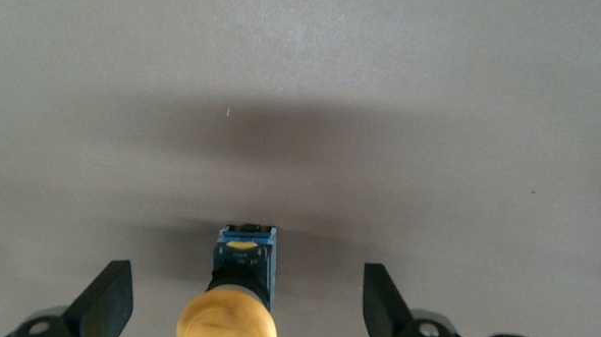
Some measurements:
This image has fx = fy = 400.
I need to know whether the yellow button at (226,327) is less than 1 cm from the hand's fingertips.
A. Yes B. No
B
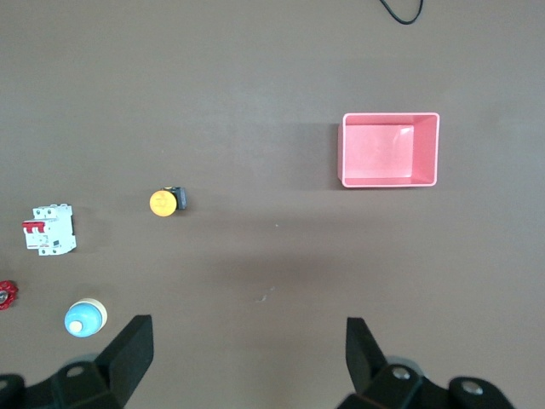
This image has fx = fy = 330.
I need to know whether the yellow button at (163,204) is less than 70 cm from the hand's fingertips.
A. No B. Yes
B
